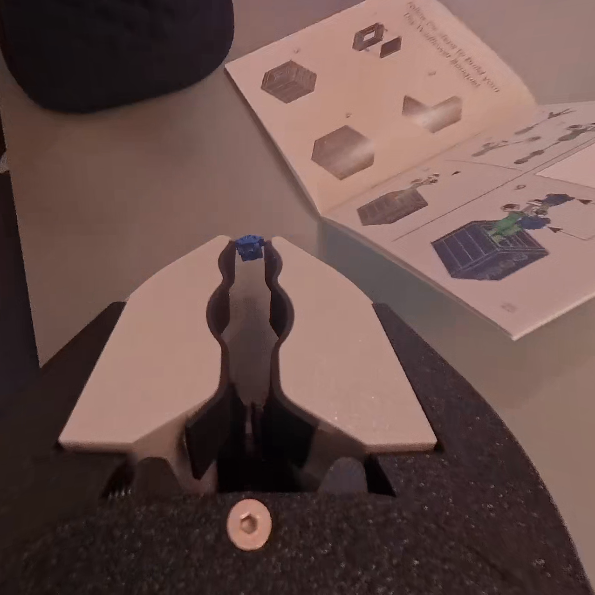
* **depth to the spot at (36,305):** 157mm
* **the spot at (119,229) depth from viewpoint:** 167mm
* **the spot at (218,425) z-depth:** 74mm
* **depth to the spot at (129,68):** 169mm
* **closer to viewer the spot at (473,369) vs the spot at (185,424):** the spot at (185,424)
* **depth at the spot at (269,441):** 152mm
